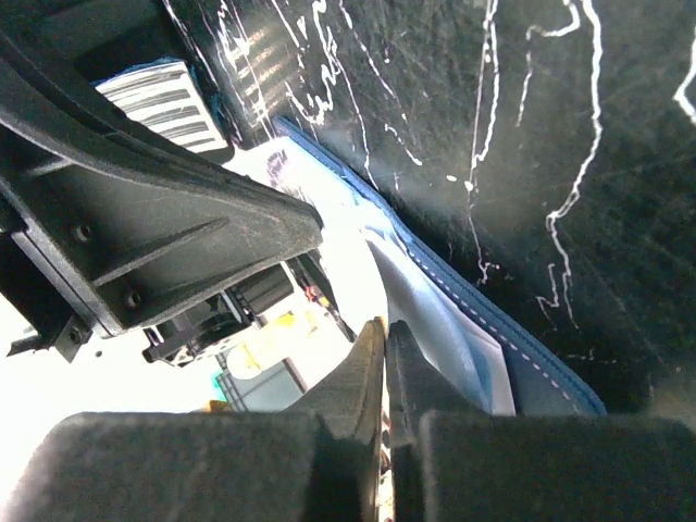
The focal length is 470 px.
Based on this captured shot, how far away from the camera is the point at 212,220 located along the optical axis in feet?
0.571

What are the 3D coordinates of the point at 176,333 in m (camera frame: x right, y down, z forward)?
(-0.143, 0.061, 0.412)

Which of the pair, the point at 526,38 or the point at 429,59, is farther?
the point at 429,59

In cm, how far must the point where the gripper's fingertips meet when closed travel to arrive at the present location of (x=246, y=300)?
31.7

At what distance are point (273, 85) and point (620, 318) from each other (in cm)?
14.4

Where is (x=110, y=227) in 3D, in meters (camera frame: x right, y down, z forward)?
(-0.081, -0.011, 0.170)

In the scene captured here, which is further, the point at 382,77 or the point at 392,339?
the point at 392,339

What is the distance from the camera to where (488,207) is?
0.083 meters

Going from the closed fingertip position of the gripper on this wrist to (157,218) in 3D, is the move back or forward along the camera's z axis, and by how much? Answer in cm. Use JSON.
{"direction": "forward", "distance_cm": 2.2}

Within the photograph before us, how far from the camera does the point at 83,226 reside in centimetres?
16.7

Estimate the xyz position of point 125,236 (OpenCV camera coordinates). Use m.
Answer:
(-0.077, -0.009, 0.173)

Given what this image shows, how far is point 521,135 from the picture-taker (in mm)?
64

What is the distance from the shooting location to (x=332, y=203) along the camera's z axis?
0.538 ft

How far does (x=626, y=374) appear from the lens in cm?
7.2

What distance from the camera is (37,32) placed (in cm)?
16.8

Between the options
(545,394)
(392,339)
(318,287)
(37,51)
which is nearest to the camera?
(545,394)

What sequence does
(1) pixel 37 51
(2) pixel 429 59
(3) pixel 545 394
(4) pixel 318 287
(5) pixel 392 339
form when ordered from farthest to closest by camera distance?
1. (4) pixel 318 287
2. (1) pixel 37 51
3. (5) pixel 392 339
4. (3) pixel 545 394
5. (2) pixel 429 59

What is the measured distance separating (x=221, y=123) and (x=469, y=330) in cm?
27.2

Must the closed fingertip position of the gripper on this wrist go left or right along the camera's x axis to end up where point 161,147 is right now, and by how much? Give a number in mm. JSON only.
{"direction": "left", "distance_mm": 78}

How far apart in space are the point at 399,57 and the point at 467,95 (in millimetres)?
18

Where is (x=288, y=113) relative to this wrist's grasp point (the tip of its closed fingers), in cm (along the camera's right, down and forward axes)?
(-3.4, -7.4, 2.6)

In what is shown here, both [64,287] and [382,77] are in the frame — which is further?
[64,287]

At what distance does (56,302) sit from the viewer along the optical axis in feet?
0.557

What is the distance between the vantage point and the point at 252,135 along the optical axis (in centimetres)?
28.1

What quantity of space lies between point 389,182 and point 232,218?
7.5cm

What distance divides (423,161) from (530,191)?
3.1cm
